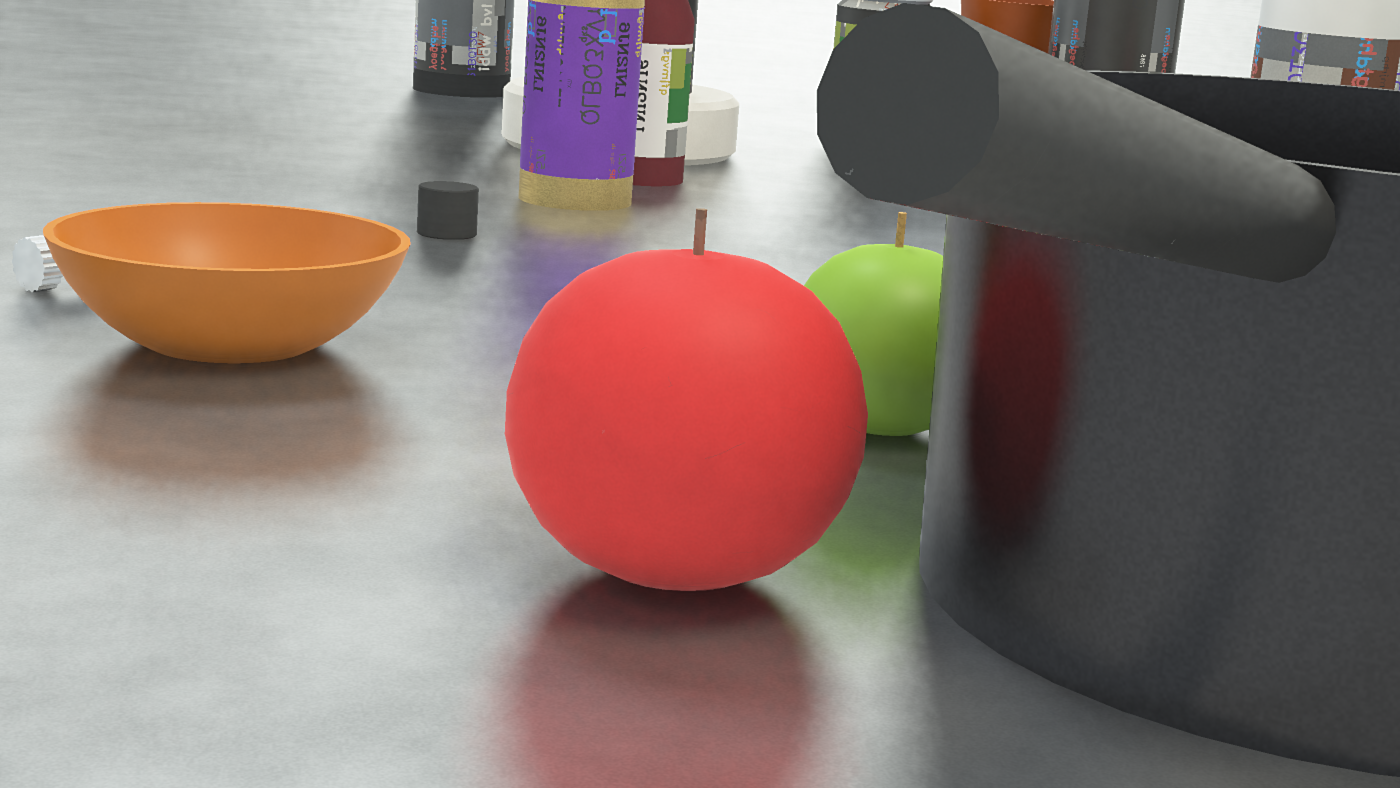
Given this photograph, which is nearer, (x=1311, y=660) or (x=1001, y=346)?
(x=1311, y=660)

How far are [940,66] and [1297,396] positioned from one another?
0.588 feet

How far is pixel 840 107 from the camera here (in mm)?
216

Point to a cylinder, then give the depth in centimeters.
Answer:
(447,210), 82.8 centimeters

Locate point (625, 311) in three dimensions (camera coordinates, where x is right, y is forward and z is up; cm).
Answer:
(-1.6, 41.5, 1.8)

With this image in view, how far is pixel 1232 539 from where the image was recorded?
1.231 feet

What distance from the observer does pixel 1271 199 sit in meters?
0.311

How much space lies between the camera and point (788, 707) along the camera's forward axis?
1.267 feet

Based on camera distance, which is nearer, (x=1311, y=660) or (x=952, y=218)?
(x=1311, y=660)

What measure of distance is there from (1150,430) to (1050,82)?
0.171m

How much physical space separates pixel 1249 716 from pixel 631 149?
23.68 inches

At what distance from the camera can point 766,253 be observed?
0.855m

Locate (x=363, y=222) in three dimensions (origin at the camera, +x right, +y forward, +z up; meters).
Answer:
(-0.114, 0.663, 0.058)

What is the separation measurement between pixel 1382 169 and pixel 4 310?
0.437 m

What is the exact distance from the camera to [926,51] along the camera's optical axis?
211 mm

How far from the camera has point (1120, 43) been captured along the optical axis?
3.716 ft

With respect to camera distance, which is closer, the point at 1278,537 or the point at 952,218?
the point at 1278,537

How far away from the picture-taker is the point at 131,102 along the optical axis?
1.180 metres
